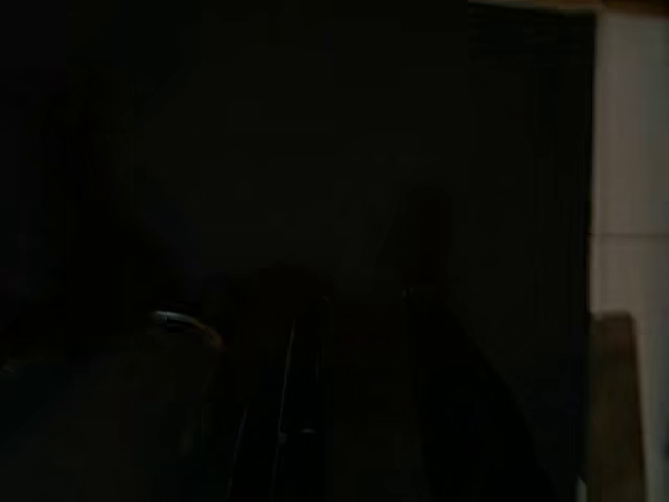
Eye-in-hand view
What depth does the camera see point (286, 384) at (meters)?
0.073
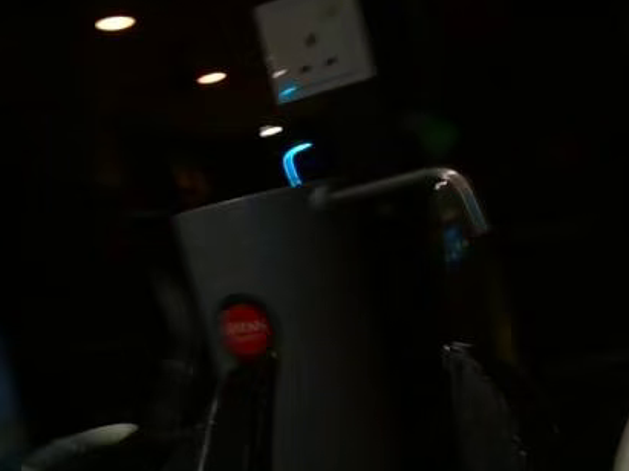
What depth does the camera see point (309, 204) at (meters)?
0.403
